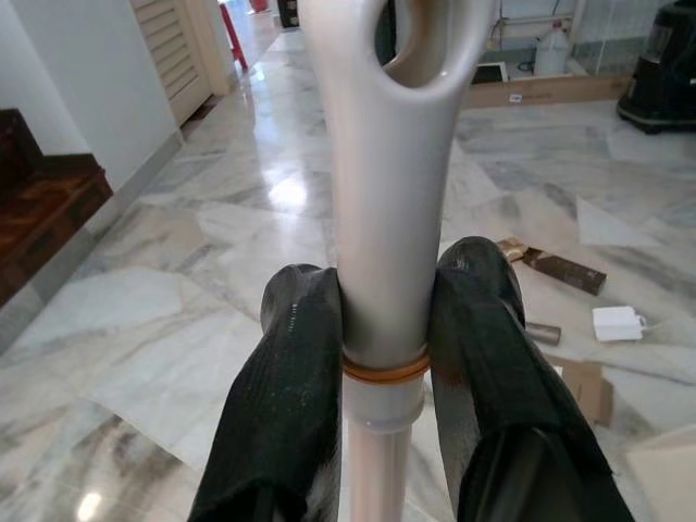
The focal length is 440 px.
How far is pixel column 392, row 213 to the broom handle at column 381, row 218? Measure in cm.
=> 0.2 cm
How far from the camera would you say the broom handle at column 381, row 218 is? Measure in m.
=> 0.077 m
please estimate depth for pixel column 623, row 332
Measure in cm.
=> 97.2 cm
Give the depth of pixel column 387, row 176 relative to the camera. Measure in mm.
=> 72 mm
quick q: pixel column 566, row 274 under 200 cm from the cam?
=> yes
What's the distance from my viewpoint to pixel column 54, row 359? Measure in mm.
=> 1139 mm
